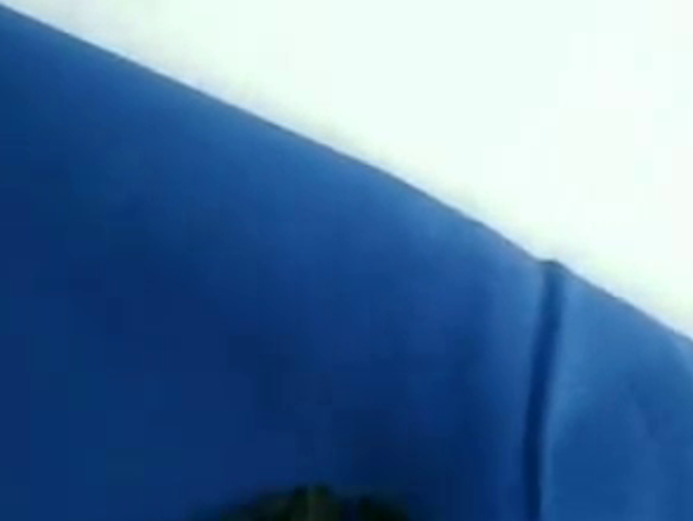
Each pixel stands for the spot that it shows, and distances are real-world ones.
The direct distance between pixel (12, 281) and pixel (147, 517) works out to 0.032 metres.
By my estimate, pixel (93, 390) is 0.128 metres from the camera.
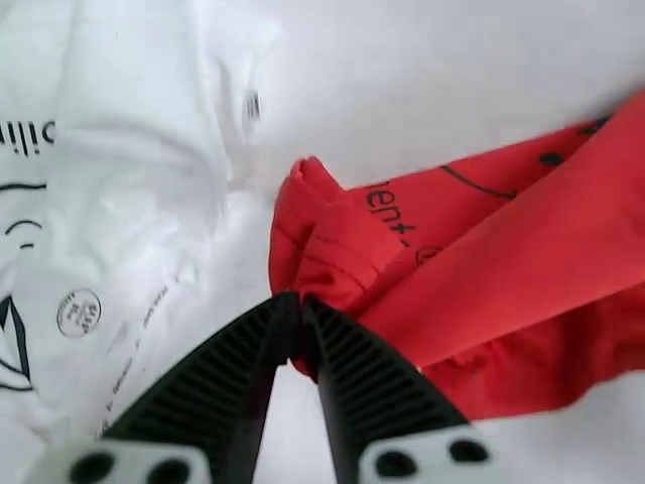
The direct distance between pixel (363, 428) and pixel (493, 158) works out to 0.198 metres.
By my estimate, pixel (537, 94) is 0.243 metres from the camera.
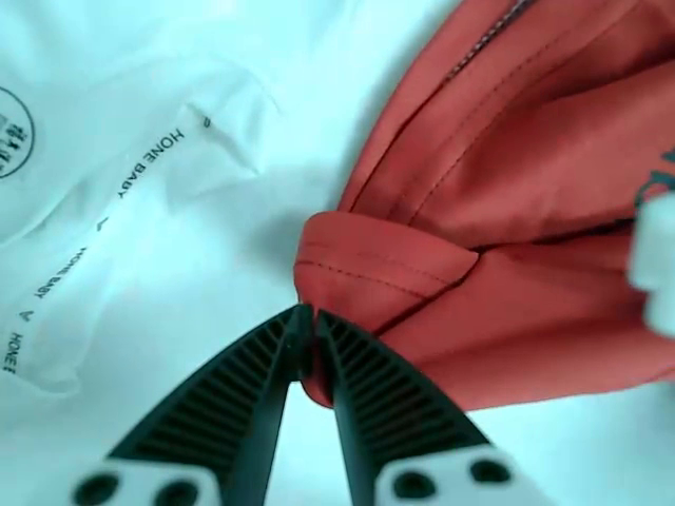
The direct distance between pixel (418, 103) and pixel (575, 136) works out to 0.044 metres.
By my estimate, pixel (215, 253) is 0.160 metres from the camera.
